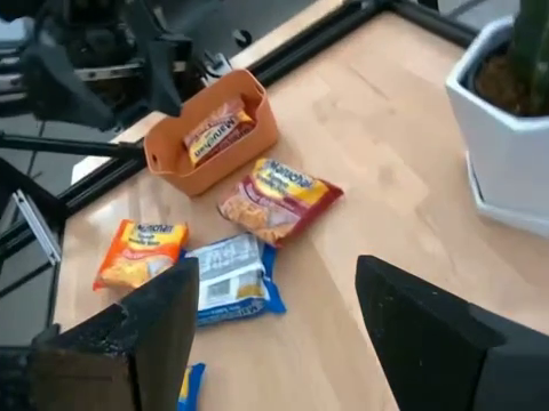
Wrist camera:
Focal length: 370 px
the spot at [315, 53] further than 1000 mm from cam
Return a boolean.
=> false
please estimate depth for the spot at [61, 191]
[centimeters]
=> 75.7 cm
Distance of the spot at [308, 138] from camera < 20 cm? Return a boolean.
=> false
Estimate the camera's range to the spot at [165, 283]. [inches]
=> 3.3 in
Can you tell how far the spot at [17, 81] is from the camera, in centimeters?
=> 26.1 cm
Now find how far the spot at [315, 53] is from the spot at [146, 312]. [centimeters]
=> 67.1 cm
